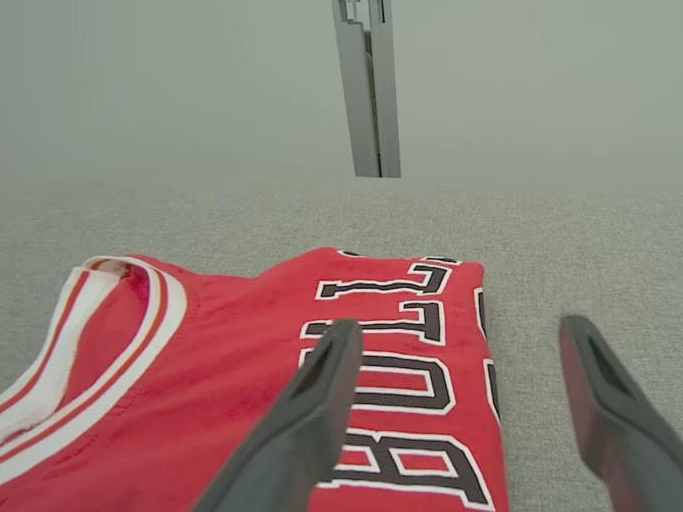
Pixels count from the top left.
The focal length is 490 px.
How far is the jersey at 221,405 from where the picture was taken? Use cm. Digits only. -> 21
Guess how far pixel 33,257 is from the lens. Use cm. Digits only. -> 39
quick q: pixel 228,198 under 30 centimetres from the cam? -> No
